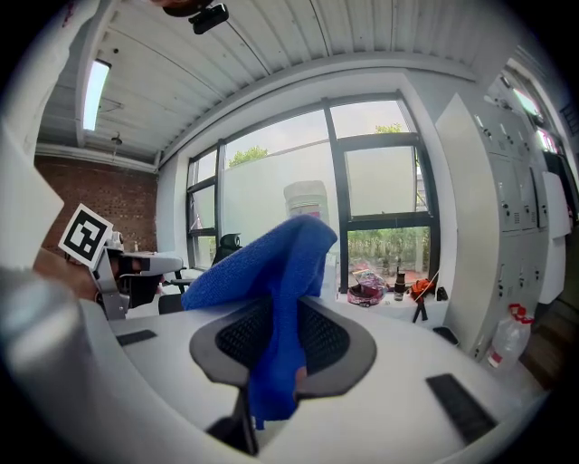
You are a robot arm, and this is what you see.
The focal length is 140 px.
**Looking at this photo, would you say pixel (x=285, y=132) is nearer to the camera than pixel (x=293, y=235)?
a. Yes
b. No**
b. No

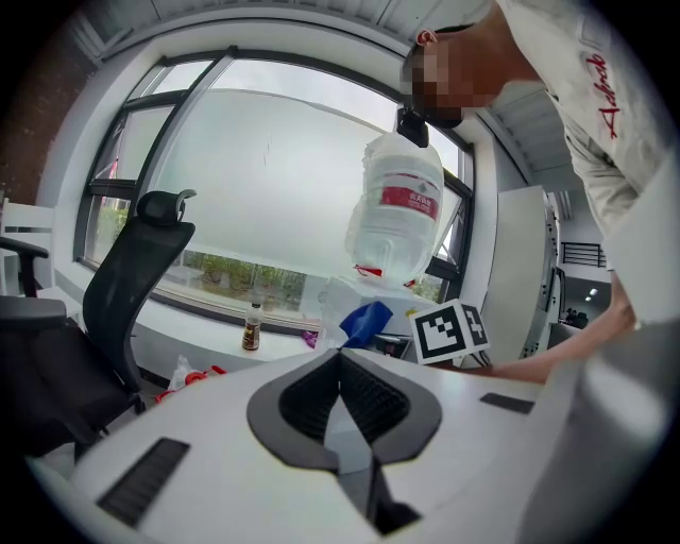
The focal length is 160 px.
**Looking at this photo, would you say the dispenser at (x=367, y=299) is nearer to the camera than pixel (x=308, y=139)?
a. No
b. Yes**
b. Yes

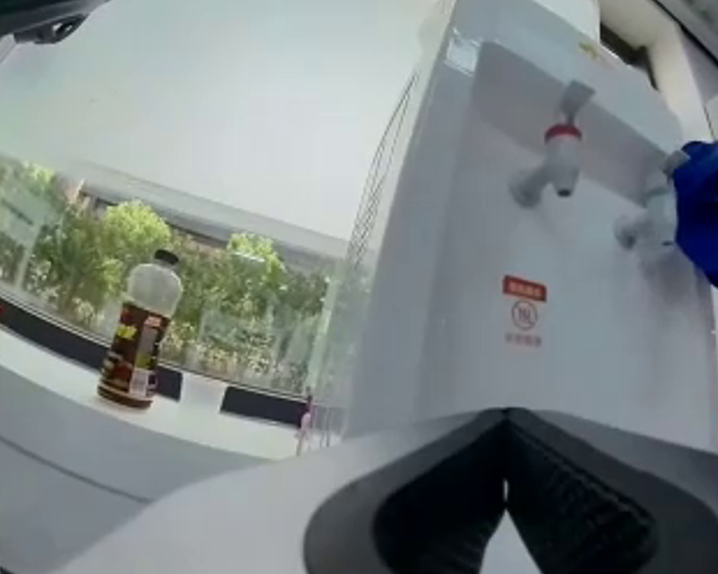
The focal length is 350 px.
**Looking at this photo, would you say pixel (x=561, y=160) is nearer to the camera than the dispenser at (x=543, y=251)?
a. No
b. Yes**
b. Yes

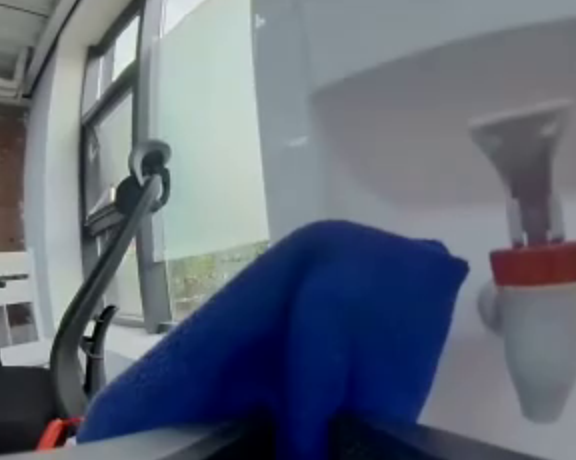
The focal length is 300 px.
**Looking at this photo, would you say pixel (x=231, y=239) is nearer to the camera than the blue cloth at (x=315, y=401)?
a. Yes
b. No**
b. No

